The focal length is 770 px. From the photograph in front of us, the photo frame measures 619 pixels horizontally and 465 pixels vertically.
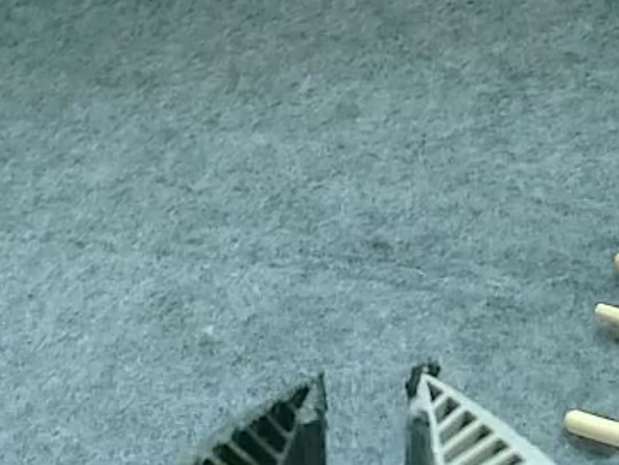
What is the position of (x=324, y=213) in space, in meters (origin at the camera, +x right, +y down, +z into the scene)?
(0.005, -0.006, 0.258)

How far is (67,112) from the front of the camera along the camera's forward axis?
1.161 ft

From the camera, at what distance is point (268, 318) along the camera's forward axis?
0.788 feet

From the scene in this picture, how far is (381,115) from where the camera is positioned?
278 millimetres

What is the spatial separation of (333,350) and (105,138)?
0.160 meters

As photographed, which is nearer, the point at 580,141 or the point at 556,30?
the point at 580,141

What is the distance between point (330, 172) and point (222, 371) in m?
0.080

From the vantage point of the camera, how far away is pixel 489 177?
0.242m

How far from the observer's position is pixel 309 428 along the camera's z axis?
122 mm

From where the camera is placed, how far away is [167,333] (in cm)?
25.1

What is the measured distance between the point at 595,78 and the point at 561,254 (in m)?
0.071

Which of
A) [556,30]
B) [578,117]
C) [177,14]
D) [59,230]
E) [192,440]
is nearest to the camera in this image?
[192,440]

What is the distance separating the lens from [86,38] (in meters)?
0.388

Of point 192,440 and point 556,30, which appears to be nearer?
point 192,440

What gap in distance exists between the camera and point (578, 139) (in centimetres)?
23.9

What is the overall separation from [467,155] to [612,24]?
0.070 m

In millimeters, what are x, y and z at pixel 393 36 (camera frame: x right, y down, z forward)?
(33, -75, 303)

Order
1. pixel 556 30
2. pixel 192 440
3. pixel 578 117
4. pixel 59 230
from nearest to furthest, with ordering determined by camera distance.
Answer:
pixel 192 440, pixel 578 117, pixel 556 30, pixel 59 230

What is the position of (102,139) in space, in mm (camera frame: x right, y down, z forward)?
(-86, -38, 331)

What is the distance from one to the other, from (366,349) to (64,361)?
0.348 feet

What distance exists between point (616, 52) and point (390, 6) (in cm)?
9.7

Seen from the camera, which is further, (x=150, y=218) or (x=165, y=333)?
(x=150, y=218)

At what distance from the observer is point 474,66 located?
0.276 m
